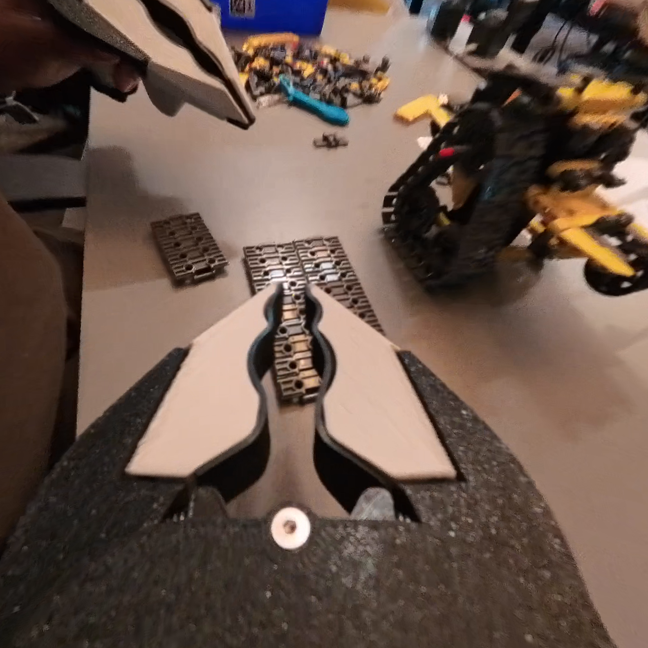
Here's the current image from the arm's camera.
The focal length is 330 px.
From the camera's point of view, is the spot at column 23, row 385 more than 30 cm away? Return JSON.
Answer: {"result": false}
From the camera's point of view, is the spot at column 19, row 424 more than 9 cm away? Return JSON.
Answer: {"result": true}
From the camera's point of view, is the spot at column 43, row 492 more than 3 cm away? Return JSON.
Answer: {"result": true}
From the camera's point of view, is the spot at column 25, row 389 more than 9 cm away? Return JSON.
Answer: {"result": true}
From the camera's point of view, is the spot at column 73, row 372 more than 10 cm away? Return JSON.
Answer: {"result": true}
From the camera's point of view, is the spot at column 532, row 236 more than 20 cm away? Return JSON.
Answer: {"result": true}
